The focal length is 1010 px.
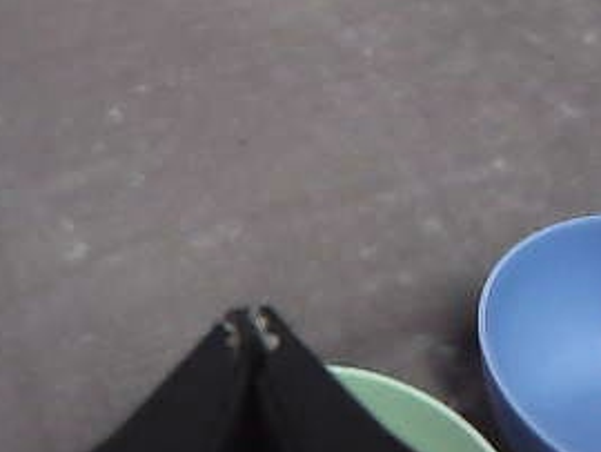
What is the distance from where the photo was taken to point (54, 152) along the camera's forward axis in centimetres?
61.7

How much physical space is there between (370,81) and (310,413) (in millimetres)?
582

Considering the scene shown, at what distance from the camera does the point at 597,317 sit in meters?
0.494

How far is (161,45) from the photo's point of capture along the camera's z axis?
0.701m

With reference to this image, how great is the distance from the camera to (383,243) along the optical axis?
0.562 m

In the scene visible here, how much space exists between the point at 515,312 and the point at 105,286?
0.696 feet

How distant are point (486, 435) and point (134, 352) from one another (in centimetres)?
17.2

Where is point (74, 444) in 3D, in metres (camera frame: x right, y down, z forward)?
(-0.103, 0.099, 0.468)

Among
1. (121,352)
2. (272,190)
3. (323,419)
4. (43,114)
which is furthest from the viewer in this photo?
(43,114)

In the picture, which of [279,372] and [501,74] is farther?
[501,74]

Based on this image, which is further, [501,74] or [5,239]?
[501,74]

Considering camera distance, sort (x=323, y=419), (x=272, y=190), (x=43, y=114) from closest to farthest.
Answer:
(x=323, y=419)
(x=272, y=190)
(x=43, y=114)

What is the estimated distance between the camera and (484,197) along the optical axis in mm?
590

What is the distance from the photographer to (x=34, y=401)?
19.03 inches

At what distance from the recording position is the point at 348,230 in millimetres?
569

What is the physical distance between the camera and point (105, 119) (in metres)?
0.641

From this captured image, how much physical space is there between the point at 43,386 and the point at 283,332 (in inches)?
15.46

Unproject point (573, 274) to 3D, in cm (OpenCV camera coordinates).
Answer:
(12.7, 2.2, 48.4)

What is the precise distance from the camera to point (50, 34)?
0.710 meters

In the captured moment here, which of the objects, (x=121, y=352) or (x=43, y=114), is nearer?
(x=121, y=352)

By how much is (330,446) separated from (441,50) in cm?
62.5

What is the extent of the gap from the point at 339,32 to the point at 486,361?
362mm

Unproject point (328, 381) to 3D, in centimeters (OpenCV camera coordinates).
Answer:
(0.3, 1.6, 10.8)
